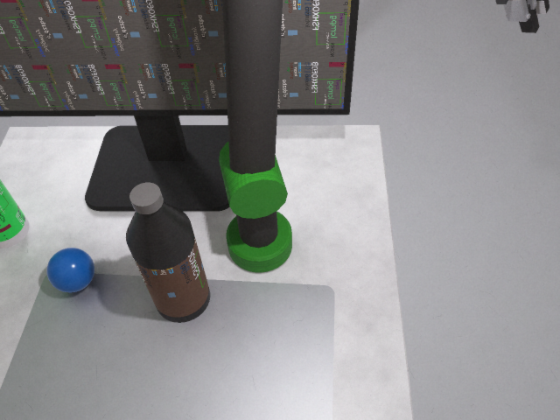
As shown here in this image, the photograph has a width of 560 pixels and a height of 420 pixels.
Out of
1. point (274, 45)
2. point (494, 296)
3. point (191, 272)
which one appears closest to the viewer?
point (274, 45)

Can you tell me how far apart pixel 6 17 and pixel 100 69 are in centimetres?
11.5

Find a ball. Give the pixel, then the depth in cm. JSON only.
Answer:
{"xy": [70, 269], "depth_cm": 66.6}

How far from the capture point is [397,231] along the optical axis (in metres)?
1.656

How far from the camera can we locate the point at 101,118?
2014mm

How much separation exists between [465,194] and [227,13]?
143.6 centimetres

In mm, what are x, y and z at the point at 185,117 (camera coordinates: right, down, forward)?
(-348, -338, 2000)

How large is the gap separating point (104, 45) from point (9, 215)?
261 mm

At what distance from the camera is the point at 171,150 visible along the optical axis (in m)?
0.810

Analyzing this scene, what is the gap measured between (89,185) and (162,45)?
0.261m

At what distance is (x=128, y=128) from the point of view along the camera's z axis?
34.48 inches

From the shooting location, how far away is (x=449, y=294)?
1.519 metres

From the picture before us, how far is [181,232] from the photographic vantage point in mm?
565

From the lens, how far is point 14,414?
612 millimetres

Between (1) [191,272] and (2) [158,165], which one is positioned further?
(2) [158,165]

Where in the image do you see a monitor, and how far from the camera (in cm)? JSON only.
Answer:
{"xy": [162, 83], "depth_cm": 69.8}

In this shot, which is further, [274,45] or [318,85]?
[318,85]

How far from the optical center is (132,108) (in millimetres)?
734

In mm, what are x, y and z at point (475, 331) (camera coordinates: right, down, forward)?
(519, 322, 1450)

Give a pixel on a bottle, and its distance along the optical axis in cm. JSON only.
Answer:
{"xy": [167, 255], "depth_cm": 56.0}
